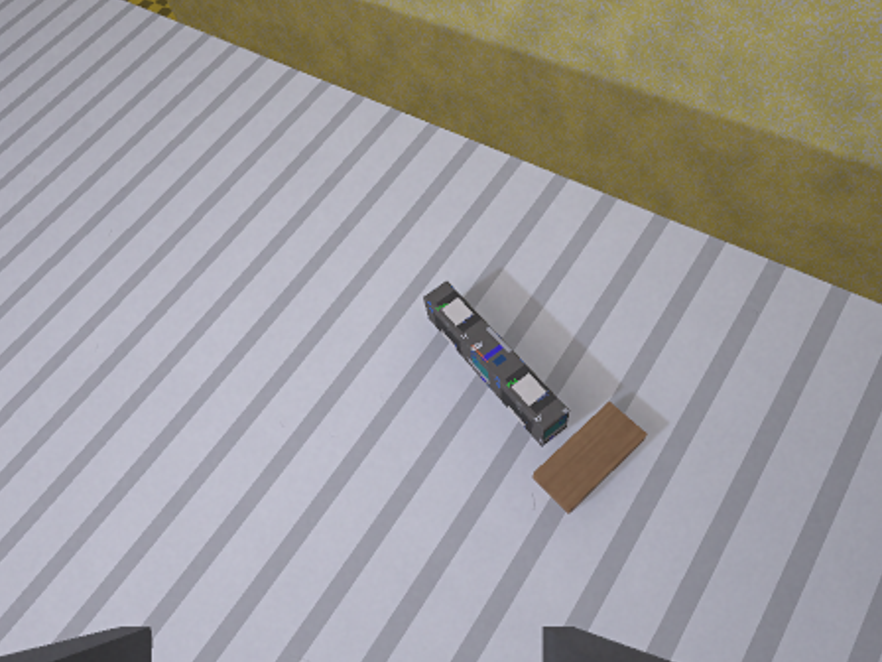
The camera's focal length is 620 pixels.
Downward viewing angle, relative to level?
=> 61 degrees
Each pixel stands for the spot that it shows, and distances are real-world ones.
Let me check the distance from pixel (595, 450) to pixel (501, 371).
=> 6.7 centimeters
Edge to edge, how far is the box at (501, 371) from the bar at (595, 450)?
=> 0.8 centimeters
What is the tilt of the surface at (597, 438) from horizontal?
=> 0 degrees
